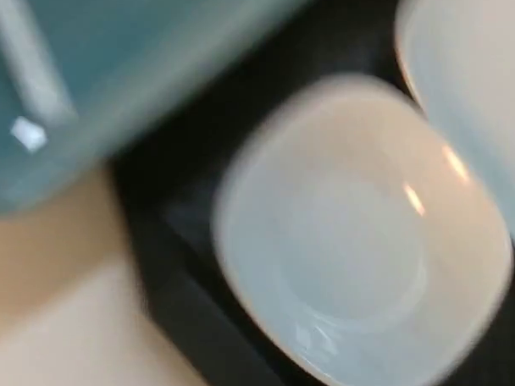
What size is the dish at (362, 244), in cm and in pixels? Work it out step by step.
Actual size ≈ 14.2 cm
Edges: (258, 130), (463, 357)
Size in pixels = sqrt((463 - 258)^2 + (357 - 130)^2) = 306 px
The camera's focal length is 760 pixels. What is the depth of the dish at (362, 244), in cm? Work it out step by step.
Distance = focal length * actual size / size in pixels = 760 * 14.2 / 306 = 35.3 cm
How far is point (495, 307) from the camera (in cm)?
36.4
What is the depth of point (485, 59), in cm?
39.0
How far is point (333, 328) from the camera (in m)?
0.351
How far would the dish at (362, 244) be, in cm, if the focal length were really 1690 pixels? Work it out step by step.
Distance = focal length * actual size / size in pixels = 1690 * 14.2 / 306 = 78.4 cm
